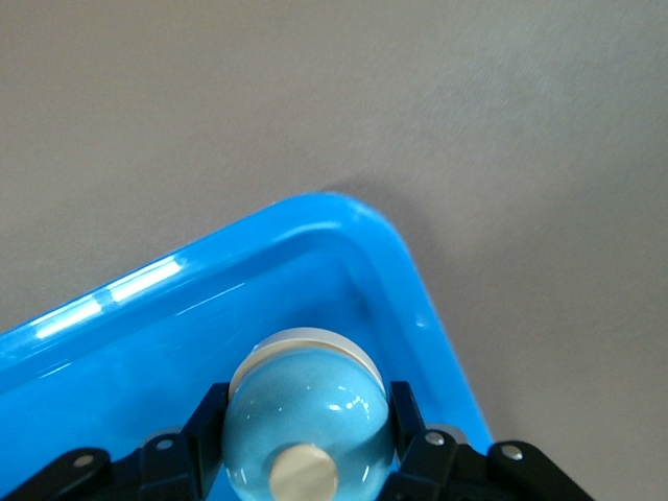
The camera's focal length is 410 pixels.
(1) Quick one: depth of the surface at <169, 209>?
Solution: The distance from the camera to the surface at <169, 209> is 18.7 cm.
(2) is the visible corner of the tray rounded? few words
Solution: Yes, it's rounded.
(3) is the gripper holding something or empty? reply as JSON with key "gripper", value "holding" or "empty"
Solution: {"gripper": "holding"}
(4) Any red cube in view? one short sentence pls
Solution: No, there's no red cube in view.
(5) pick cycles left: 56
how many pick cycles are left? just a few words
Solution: 56 pick cycles
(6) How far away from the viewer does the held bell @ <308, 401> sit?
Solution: Relative to the camera, the held bell @ <308, 401> sits at a depth of 11.7 cm.
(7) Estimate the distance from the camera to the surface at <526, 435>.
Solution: The camera's distance to the surface at <526, 435> comes out to 19.4 cm.
